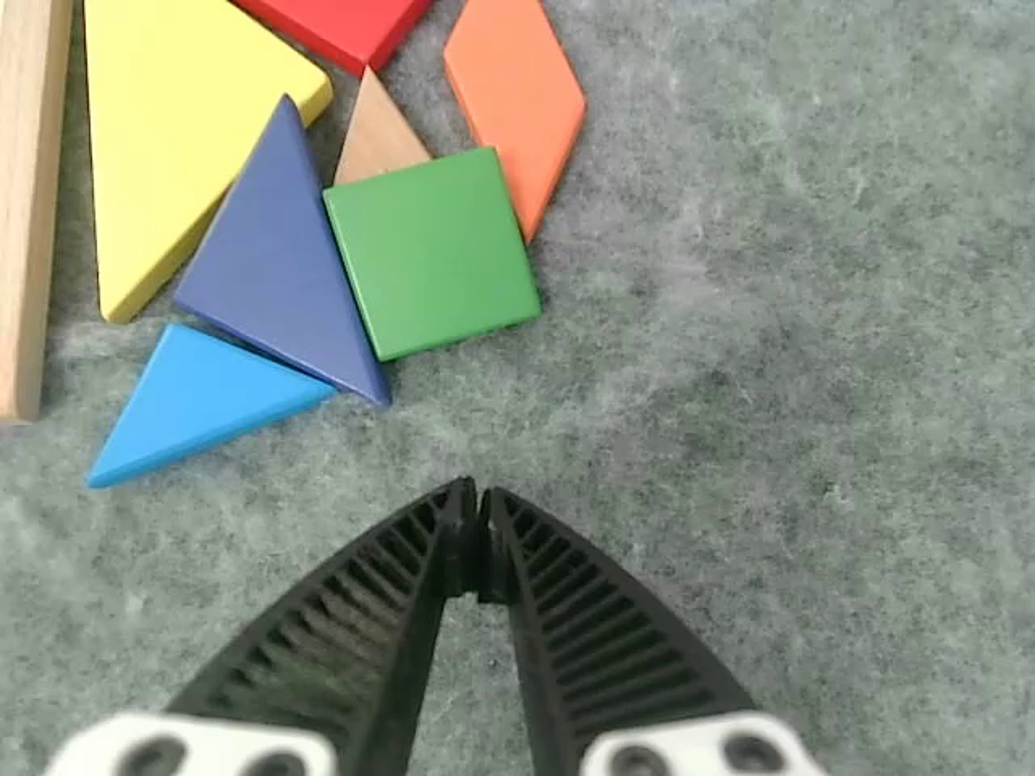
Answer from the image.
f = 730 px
Tell me the distance between the small plain wooden triangle near column 380, row 144 and the orange parallelogram near column 516, row 96. Measure in millimetres. Roughly is fine. Use a full sentence.
The vector from the small plain wooden triangle near column 380, row 144 to the orange parallelogram near column 516, row 96 has a length of 31 millimetres.
Distance of the red triangle near column 333, row 25 relative to the light blue triangle near column 194, row 398 (millimetres)? Roughly is fine. Use a full sentence.
A straight line from the light blue triangle near column 194, row 398 to the red triangle near column 333, row 25 would be 88 millimetres long.
The dark blue triangle near column 282, row 259 is how far from the green square near column 430, row 253 (millimetres)? Roughly is fine. Use a full sentence.
Measured point to point, the green square near column 430, row 253 and the dark blue triangle near column 282, row 259 are 29 millimetres apart.
